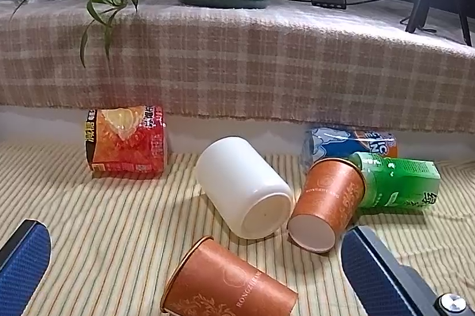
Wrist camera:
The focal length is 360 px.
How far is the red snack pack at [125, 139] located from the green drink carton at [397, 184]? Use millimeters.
Roughly 324 mm.

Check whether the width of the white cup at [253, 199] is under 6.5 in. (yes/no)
yes

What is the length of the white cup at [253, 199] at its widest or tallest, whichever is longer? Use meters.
Somewhere around 0.114 m.

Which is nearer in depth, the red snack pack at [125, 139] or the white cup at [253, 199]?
The white cup is nearer the lens.

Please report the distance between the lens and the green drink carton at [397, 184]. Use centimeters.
36.0 cm or so.

